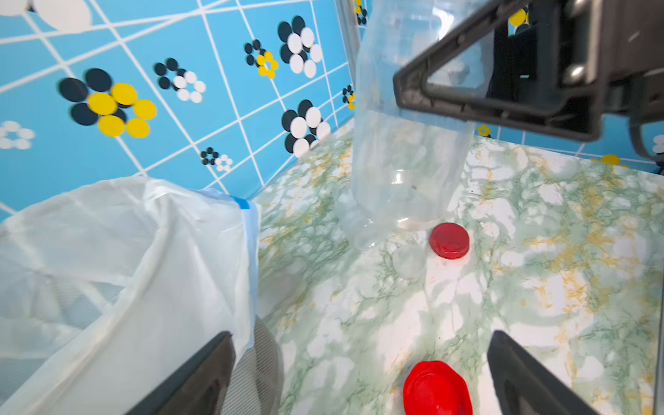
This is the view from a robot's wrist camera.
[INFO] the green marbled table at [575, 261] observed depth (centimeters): 35.4
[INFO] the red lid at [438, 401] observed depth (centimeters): 30.0
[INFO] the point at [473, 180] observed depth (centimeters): 50.8
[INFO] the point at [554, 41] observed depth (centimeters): 8.6
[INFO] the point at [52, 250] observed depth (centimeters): 29.2
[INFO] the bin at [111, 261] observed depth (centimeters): 32.4
